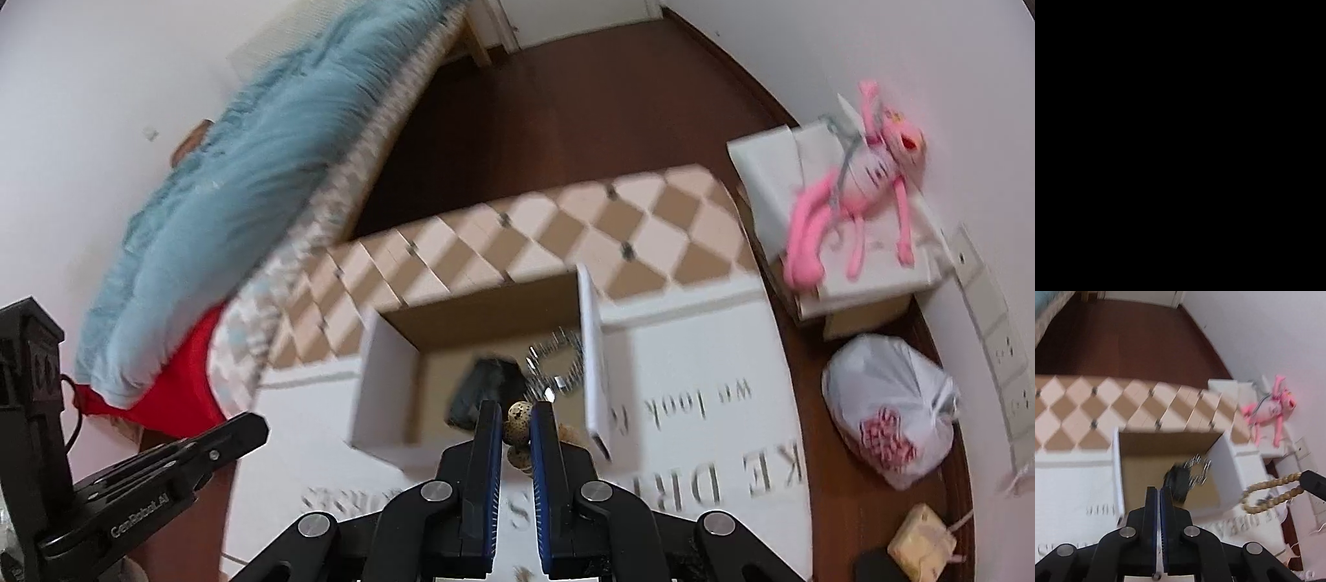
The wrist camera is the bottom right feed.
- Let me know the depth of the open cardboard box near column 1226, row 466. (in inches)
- 12.6 inches.
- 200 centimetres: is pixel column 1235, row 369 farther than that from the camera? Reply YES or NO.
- NO.
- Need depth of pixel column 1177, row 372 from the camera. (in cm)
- 128.7 centimetres.
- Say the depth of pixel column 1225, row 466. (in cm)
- 32.5 centimetres.
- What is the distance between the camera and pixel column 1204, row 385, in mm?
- 1310 millimetres.
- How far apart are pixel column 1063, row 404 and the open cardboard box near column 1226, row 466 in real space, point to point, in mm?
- 318 millimetres.
